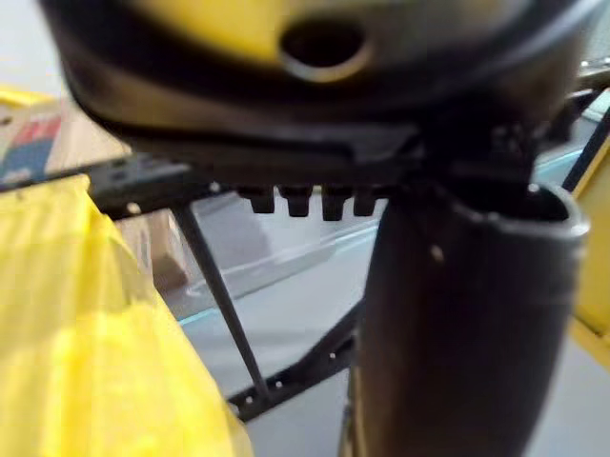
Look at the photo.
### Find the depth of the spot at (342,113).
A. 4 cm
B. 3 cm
A

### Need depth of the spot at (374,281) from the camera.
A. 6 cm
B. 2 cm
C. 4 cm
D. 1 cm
A

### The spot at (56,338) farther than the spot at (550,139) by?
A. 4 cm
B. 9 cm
A

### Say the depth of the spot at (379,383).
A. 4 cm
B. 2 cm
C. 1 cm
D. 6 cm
D

